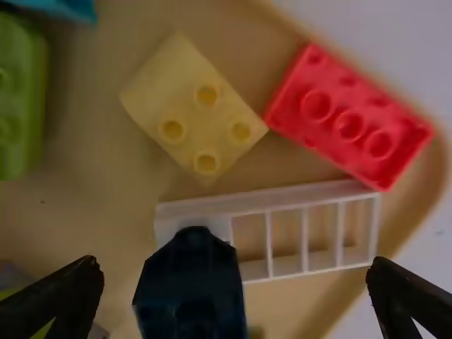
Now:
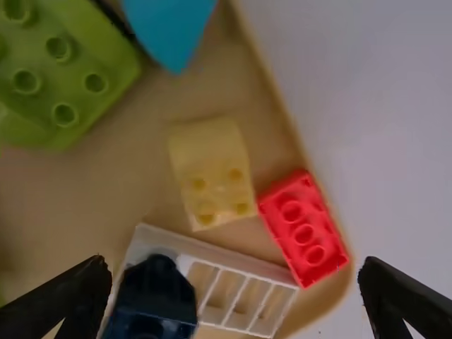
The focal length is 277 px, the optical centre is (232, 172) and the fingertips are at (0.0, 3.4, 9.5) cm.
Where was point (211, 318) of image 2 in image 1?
[288, 268]
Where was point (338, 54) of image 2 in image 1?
out of view
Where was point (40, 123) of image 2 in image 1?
out of view
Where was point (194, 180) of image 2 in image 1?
[169, 128]
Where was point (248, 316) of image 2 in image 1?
[332, 250]
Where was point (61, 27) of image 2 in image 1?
out of view
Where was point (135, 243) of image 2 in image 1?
[159, 227]
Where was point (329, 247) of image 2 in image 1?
[394, 126]
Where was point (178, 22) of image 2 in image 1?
out of view
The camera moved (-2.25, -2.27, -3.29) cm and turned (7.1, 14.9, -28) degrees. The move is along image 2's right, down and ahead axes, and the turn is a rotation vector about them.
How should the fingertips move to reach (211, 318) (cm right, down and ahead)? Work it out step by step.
In image 1: (288, 268)
Lens distortion: small
Without the rotation = (288, 268) rotated by (-7.1, -14.9, 28) degrees = (156, 306)
Disparity in x = 156 - 211 = -55 px
Pixels from centre = 156 - 232 = -76 px
Depth = (focal length × move right - pixels from centre × move ahead) / disparity = (277 × (-2.25) - (-76) × (-3.29)) / (-55) = (-623.25 - 250.04) / (-55) = -873.29 / (-55) = 15.9 cm
Right of the camera = (x - centre x) × depth / focal length = (211 - 232) × 15.9 / 277 = -1.2 cm
Down from the camera = (y - centre y) × depth / focal length = (318 - 172) × 15.9 / 277 = 8.4 cm
From the fingertips = (right, down, depth) - fingertips = (-1.2, 8.4, 15.9) - (0.0, 3.4, 9.5) = (-1.2, 5.0, 6.4) cm
Between the fingers? no
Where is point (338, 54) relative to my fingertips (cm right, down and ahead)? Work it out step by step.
In image 1: out of view, so can't triangulate
Estimated depth ≈ 14.0 cm
Right of the camera = (x - centre x) × depth / focal length = (338 - 232) × 14.0 / 277 = 5.4 cm
Down from the camera = (y - centre y) × depth / focal length = (54 - 172) × 14.0 / 277 = -6.0 cm
From the fingertips = (right, down, depth) - fingertips = (5.4, -6.0, 14.0) - (0.0, 3.4, 9.5) = (5.4, -9.4, 4.5) cm
Between the fingers? no
